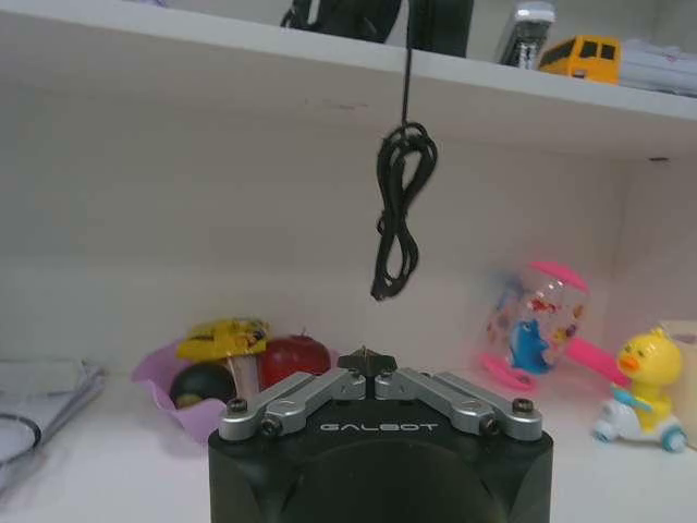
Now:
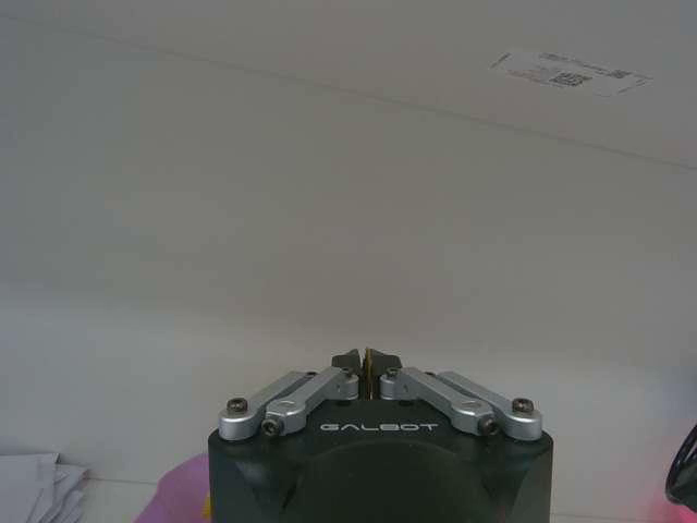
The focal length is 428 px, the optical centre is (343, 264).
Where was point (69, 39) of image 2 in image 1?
[60, 96]
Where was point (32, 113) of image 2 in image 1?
[42, 144]
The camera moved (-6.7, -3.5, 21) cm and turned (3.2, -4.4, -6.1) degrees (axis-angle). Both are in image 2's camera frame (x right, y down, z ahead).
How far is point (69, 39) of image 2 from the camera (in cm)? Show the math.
In image 1: (60, 96)
Lens distortion: small
Without the rotation = (60, 96) rotated by (-3.2, 4.4, 6.1) degrees = (127, 104)
Disparity in y = 104 - 39 = 65 px
Pixels from centre = 104 - 264 = -160 px
Depth = (focal length * move down - pixels from centre * move ahead) / disparity = (428 * (-3.5) - (-160) * 21) / 65 = (-1498 - (-3360)) / 65 = 1862 / 65 = 28.6 cm
